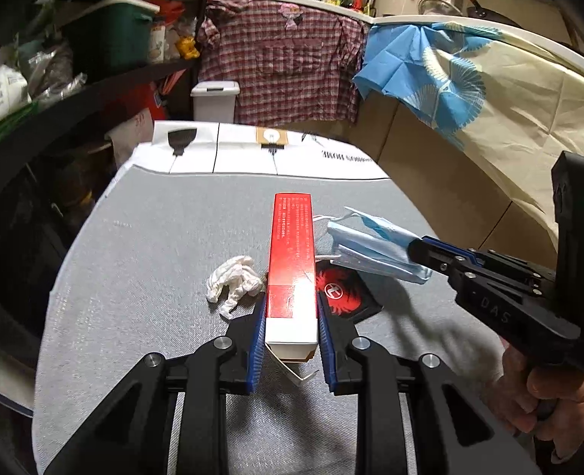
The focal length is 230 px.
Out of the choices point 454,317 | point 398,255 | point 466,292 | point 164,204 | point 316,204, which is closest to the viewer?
point 466,292

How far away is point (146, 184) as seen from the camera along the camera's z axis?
10.45 inches

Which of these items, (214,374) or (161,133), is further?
(161,133)

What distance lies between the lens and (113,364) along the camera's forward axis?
0.114 meters

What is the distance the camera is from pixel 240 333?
0.278 ft

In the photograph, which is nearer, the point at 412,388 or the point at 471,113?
the point at 412,388

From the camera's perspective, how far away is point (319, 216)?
0.280 m

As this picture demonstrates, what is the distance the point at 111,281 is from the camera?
161 millimetres

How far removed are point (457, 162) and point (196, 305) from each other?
0.716 meters

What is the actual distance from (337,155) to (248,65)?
825 mm

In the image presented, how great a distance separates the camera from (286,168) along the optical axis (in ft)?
1.173

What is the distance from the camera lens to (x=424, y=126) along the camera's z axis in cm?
64.3

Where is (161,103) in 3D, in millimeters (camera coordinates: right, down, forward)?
(-466, -478, 639)

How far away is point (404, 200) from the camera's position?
13.36 inches

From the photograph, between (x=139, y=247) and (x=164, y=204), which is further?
(x=164, y=204)

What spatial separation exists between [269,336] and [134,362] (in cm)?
11.5

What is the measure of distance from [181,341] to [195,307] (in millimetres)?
31

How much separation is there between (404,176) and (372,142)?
0.278 meters

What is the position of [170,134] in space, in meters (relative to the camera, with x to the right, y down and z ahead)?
(-0.217, -0.183, 0.347)

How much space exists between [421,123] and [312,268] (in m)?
0.798

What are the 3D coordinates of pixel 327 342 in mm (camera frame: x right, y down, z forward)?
(13, 39, 81)

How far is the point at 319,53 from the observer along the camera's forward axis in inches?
33.61

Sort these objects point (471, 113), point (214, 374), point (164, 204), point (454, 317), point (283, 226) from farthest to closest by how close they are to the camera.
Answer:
point (471, 113), point (164, 204), point (454, 317), point (283, 226), point (214, 374)
